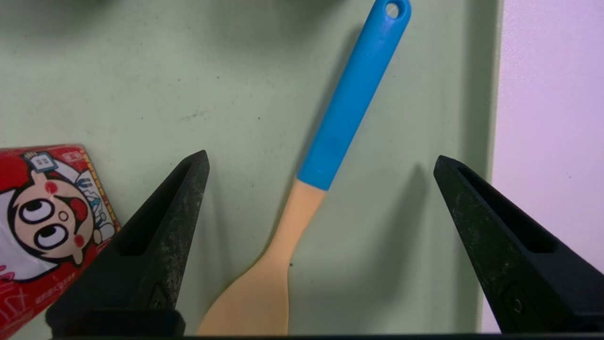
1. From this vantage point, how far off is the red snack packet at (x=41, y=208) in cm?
9.8
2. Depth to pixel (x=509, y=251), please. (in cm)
7.9
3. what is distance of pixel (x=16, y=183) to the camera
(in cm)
9.2
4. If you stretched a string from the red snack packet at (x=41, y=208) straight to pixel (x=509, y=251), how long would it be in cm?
14.1
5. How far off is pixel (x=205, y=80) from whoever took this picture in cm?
12.6
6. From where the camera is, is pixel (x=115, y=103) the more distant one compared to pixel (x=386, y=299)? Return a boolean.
False
